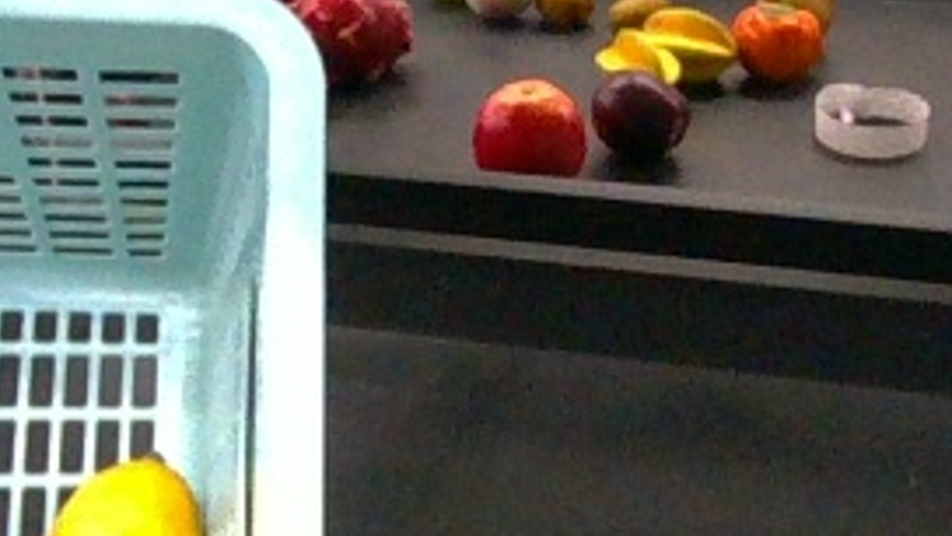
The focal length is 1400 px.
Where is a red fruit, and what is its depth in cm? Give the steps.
Location: (530, 131)
Edge pixels: (474, 126), (582, 126)
Apparent span = 582 − 474 = 108 px
Actual span ≈ 8.8 cm
Distance from the camera = focal length × actual span ÷ apparent span = 1400 × 8.8 ÷ 108 = 114.1 cm
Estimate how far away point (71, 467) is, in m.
0.58
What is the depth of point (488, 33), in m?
1.43
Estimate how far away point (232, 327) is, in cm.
55.7
